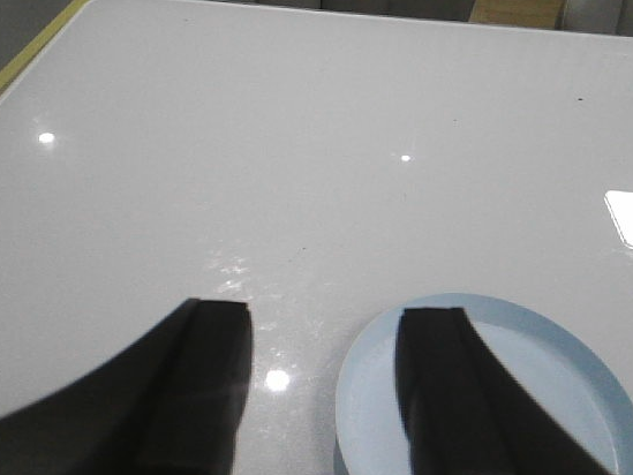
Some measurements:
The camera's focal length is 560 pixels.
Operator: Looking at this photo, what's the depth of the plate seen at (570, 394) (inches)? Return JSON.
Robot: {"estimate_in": 15}
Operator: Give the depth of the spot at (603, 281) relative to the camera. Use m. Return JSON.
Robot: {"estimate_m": 0.45}
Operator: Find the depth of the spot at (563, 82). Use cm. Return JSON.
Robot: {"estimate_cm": 67}
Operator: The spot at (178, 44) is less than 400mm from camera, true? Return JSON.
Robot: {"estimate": false}
